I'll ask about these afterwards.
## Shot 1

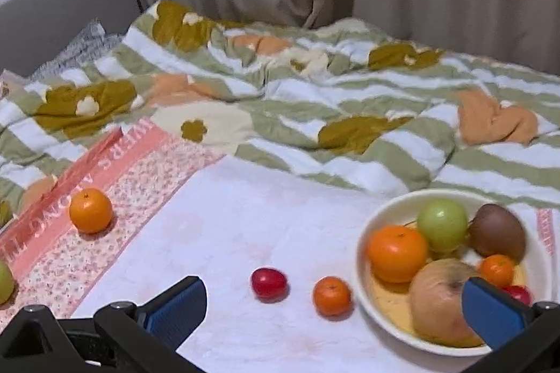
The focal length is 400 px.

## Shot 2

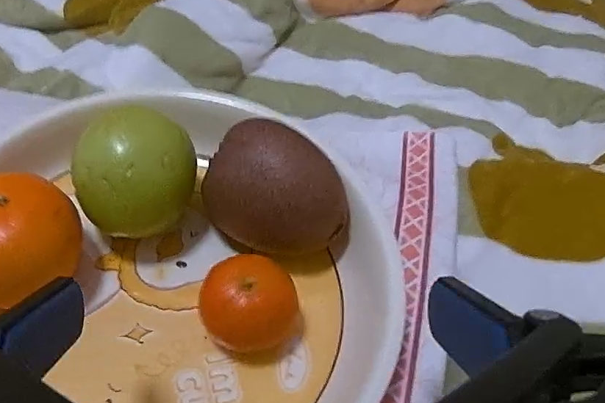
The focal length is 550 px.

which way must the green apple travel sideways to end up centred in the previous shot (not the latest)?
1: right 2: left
2
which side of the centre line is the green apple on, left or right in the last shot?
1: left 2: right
1
